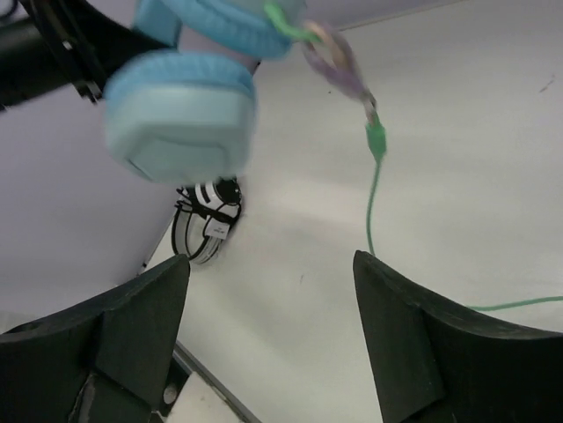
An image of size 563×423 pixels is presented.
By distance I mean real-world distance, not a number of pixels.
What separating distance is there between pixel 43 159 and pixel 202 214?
1.198ft

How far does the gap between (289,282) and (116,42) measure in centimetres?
35.7

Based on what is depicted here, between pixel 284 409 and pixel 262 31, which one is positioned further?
pixel 284 409

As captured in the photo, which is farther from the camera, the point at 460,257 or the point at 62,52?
the point at 460,257

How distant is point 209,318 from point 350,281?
10.38 inches

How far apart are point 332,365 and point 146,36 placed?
39.5 cm

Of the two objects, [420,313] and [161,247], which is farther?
[161,247]

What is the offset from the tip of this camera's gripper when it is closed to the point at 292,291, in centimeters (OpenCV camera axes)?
(1.8, 9.0, 34.7)

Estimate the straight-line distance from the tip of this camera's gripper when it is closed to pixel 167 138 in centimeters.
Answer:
8.8

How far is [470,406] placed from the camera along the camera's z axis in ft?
0.201

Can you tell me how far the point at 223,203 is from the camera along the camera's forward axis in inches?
23.55

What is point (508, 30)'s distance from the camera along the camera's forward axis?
1.519 ft

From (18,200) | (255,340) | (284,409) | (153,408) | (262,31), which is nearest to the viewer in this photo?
(153,408)

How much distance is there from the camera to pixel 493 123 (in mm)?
415

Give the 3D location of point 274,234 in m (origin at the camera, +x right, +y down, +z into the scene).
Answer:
(-0.015, 0.034, 0.571)

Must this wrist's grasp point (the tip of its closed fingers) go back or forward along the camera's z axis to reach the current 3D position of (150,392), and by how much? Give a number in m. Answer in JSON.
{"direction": "back", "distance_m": 0.044}

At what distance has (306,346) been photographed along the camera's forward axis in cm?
44.2

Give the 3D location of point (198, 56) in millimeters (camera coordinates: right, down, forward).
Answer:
(-45, -83, 183)

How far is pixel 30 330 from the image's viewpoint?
6.8cm

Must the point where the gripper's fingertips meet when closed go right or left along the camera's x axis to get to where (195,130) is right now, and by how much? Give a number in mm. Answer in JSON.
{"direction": "left", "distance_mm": 40}

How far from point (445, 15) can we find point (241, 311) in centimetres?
57.2

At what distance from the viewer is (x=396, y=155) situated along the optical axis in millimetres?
487

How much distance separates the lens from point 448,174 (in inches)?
16.68

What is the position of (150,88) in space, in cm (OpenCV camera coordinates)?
(-6.6, -6.3, 17.3)

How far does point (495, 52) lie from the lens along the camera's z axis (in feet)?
1.507

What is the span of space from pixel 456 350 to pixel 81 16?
13.31 inches

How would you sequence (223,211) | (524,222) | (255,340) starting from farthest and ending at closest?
(223,211), (255,340), (524,222)
